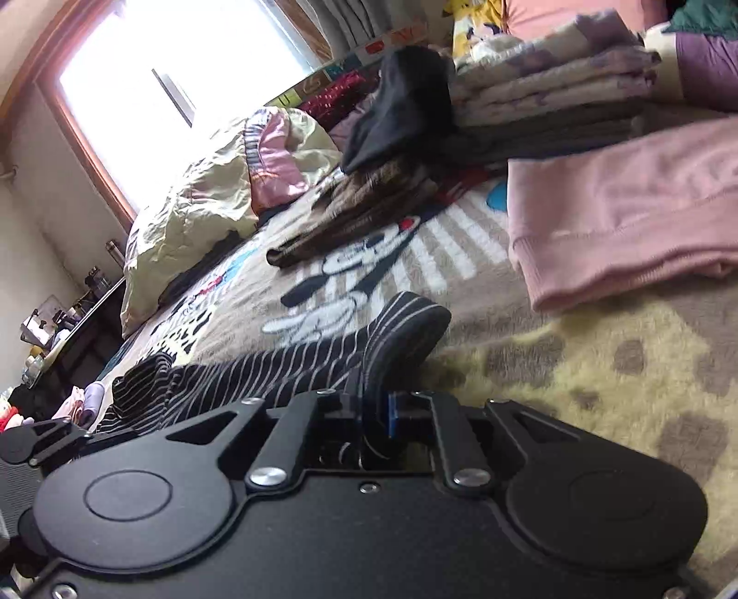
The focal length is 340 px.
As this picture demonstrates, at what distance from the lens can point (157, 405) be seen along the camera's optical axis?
343 millimetres

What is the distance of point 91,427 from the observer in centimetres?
49.7

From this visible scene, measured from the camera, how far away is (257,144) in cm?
113.7

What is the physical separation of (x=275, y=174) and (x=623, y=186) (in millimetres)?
1081

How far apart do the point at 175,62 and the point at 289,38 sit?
66.4 centimetres

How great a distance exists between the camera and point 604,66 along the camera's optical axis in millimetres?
203

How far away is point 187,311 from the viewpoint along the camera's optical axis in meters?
0.654

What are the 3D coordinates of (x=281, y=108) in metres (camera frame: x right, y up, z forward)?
(-0.391, 0.825, 1.310)

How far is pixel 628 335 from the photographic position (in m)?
0.116

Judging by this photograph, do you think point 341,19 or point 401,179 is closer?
point 401,179

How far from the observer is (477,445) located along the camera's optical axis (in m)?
0.067

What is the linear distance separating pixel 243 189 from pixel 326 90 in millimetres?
654

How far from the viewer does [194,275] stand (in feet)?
3.209

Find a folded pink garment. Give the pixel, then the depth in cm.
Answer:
[623,208], 16.5 cm

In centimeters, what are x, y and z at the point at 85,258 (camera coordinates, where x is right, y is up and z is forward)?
(-197.8, 27.1, 175.6)

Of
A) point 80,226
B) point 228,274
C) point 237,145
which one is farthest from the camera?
point 80,226

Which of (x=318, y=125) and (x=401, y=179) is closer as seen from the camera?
(x=401, y=179)

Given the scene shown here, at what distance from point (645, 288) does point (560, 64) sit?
0.826 ft
